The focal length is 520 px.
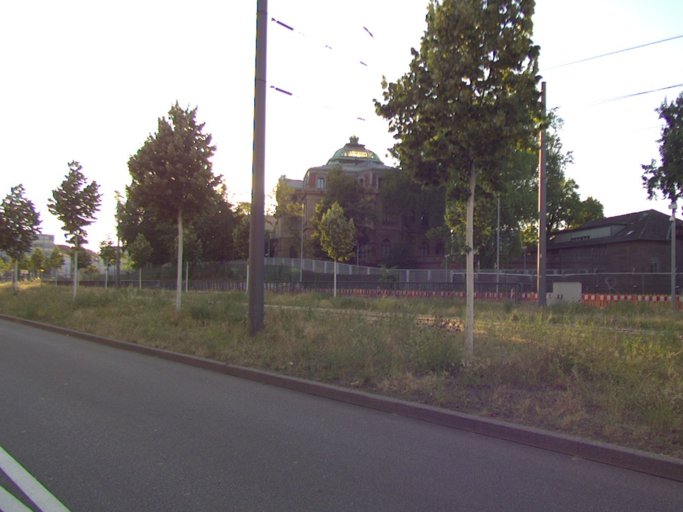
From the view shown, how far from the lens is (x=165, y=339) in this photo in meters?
11.5

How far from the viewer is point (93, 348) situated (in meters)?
11.3

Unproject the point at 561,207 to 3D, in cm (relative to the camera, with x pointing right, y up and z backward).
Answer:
(3245, 688, -7339)

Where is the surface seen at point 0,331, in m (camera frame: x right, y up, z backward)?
(-9.63, -2.10, -15.69)

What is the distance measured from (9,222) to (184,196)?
2048 cm

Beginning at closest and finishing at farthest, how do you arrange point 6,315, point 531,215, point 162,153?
point 162,153 → point 6,315 → point 531,215

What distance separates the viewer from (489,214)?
23.9 m

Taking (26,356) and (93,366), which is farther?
(26,356)

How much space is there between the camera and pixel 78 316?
17955 mm

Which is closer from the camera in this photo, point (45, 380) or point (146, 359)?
point (45, 380)

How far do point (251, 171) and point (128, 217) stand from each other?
75865mm

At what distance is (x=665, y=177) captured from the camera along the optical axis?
34.9 m

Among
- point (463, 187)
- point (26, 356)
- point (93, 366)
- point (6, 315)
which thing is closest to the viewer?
point (463, 187)

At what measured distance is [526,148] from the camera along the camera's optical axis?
7941mm

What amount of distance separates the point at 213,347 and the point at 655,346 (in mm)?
7511

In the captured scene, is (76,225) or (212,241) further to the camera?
(212,241)

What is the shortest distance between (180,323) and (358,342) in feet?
21.2

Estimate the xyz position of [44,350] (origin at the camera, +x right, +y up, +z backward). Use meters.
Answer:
(-6.19, -1.93, -11.49)

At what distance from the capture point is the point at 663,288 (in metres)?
30.9

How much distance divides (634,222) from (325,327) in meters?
61.5

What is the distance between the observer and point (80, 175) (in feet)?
73.9

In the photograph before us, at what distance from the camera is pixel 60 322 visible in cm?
1648

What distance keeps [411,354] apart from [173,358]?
419 cm
